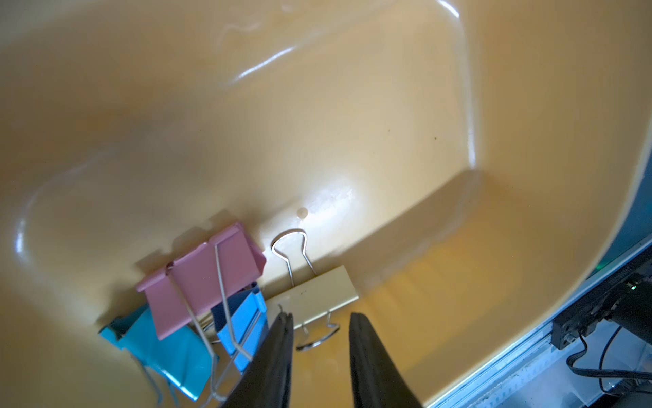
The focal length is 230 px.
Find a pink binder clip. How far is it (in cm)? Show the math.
Location: (193, 269)
Edges: (185, 255), (215, 304)
Apparent span = sqrt((215 - 185)^2 + (304 - 255)^2) = 57 px
Real span ≈ 2.5 cm
Depth = focal length * real span / apparent span = 230 * 2.5 / 57 = 10.1 cm
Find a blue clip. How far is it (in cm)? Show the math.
Location: (177, 356)
Edges: (124, 317), (208, 376)
Apparent span = sqrt((208 - 124)^2 + (376 - 317)^2) = 103 px
Real span ≈ 5.1 cm
Depth = focal length * real span / apparent span = 230 * 5.1 / 103 = 11.4 cm
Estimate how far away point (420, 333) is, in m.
0.121
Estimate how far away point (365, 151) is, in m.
0.118
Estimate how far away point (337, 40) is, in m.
0.094
